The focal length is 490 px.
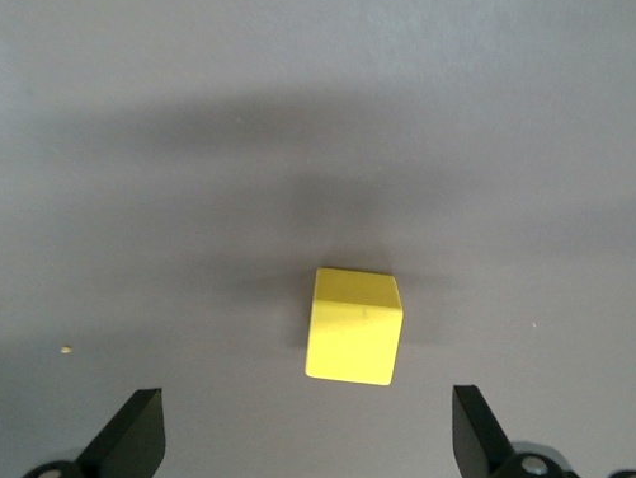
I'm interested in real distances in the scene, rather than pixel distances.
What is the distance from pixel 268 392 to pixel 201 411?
5.1 centimetres

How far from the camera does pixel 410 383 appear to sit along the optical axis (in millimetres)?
336

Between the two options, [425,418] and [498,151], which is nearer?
[498,151]

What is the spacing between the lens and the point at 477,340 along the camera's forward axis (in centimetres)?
32.3

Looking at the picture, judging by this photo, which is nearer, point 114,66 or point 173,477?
point 114,66

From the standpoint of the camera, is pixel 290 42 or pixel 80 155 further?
pixel 80 155

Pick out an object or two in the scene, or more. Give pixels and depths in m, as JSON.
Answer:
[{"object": "block", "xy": [353, 324], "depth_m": 0.269}]

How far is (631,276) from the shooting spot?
302 mm

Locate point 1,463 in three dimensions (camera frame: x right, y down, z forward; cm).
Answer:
(-23.1, 16.4, 37.6)

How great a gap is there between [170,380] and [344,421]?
0.124m

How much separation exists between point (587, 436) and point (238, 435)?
0.248 metres

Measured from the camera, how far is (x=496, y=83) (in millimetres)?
269

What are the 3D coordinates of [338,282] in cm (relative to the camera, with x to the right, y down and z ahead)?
(1.2, 2.6, 29.2)

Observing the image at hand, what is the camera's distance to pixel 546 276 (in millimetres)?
306

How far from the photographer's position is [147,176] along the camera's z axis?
0.299m

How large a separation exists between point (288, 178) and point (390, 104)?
0.074 m

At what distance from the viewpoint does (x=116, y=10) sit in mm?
269

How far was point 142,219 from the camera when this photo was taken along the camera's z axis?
30.9 centimetres
